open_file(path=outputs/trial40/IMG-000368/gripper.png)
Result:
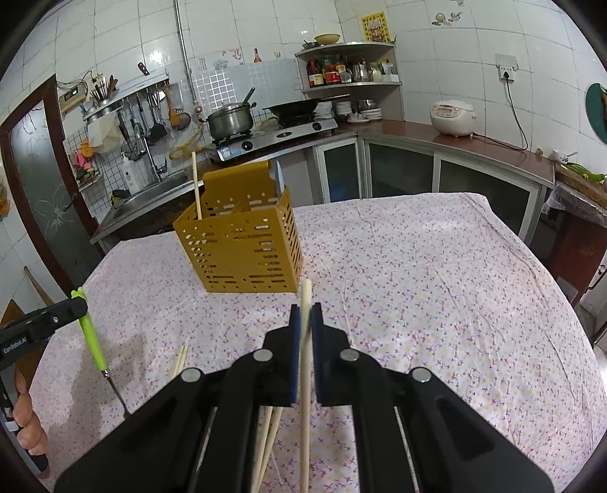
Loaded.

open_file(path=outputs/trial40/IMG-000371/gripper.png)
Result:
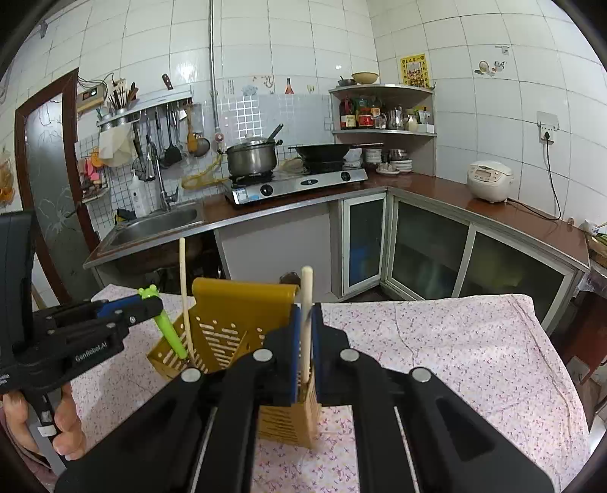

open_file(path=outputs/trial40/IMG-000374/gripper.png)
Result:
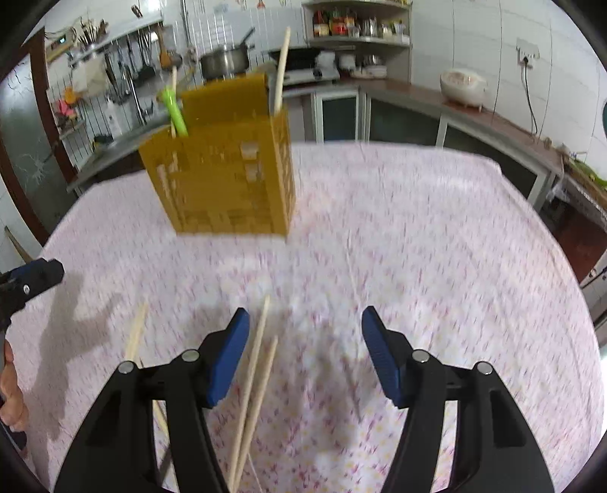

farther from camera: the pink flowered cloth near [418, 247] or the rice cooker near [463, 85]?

the rice cooker

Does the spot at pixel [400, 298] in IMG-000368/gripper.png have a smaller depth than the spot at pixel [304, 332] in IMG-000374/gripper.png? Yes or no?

no

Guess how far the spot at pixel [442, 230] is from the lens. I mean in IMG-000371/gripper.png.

about 38.6 in

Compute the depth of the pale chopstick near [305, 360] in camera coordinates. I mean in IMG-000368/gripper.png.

about 4.5 in

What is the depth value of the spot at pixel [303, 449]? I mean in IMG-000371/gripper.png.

about 7.4 in

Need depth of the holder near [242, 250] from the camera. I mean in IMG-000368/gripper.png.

about 11.4 in

